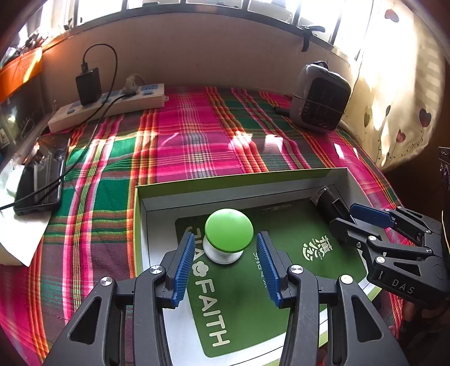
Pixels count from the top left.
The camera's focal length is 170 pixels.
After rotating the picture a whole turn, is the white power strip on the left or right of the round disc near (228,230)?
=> left
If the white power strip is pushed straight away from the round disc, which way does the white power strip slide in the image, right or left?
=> left
